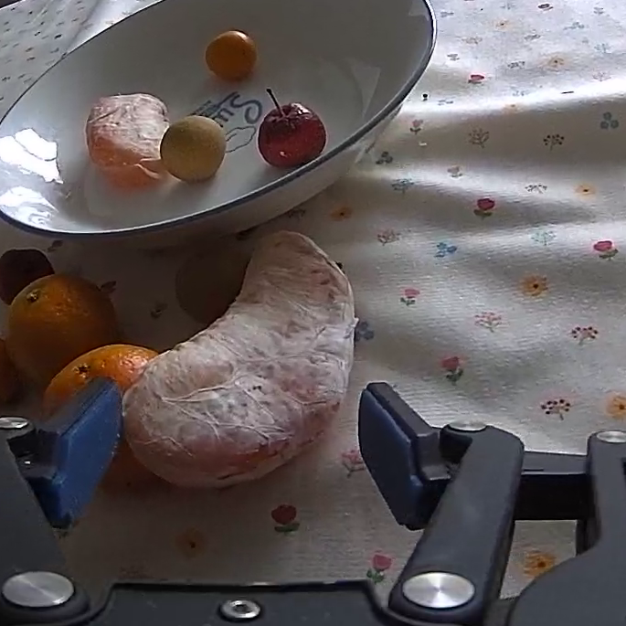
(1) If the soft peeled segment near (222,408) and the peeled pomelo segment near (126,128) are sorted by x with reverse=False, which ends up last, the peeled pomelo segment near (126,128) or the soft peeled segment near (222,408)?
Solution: The soft peeled segment.
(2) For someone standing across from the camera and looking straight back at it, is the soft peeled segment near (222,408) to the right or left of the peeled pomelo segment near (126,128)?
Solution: Left.
